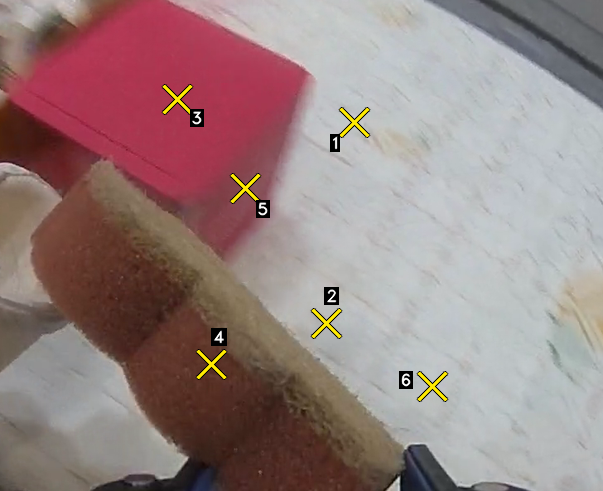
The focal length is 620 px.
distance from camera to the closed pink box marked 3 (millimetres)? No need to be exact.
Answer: Maybe 296 millimetres.
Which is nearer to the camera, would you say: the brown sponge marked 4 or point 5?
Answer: I'd say the brown sponge marked 4.
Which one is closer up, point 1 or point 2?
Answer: The closer one is point 2.
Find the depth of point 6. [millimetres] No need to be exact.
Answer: Approximately 368 millimetres.
